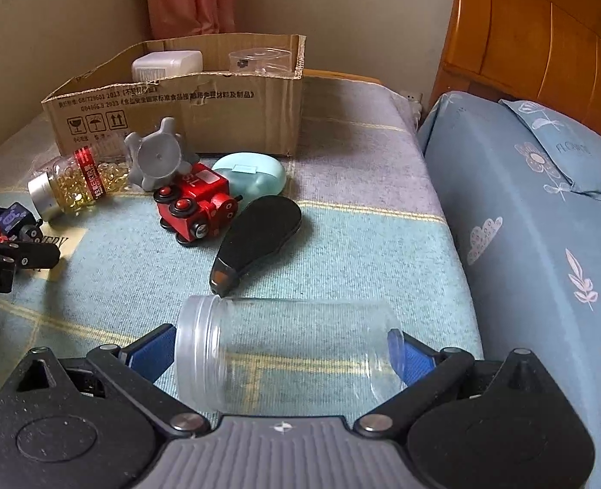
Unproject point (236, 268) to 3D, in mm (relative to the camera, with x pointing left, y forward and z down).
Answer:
(37, 184, 14)

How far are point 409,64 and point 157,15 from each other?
2.817 ft

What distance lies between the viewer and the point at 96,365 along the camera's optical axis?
7.0 centimetres

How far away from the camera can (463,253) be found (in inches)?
25.76

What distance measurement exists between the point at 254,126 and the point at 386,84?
3.353ft

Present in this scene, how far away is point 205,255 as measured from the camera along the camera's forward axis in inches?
7.98

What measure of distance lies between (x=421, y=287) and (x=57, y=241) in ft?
0.890

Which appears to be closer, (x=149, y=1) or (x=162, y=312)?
(x=162, y=312)

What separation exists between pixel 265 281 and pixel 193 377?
9.2cm

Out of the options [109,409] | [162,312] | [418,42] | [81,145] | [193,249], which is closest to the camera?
[109,409]

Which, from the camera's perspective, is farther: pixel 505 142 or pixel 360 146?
pixel 505 142

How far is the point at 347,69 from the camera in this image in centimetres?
103.7

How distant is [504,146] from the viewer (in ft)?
2.055

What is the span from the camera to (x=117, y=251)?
19.8cm

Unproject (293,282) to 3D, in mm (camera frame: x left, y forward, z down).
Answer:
(4, 195, 23)

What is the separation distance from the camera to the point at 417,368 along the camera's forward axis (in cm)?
10.2

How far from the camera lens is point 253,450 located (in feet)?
0.155

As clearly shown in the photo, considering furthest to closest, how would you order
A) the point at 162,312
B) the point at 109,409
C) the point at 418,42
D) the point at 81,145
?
1. the point at 418,42
2. the point at 81,145
3. the point at 162,312
4. the point at 109,409

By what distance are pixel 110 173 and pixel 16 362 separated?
16.5cm

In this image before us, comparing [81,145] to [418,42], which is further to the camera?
[418,42]

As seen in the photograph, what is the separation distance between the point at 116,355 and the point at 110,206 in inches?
7.40

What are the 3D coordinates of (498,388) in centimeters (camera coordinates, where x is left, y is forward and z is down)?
(-5.0, 6.3, 3.5)

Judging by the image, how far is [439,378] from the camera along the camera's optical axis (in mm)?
72
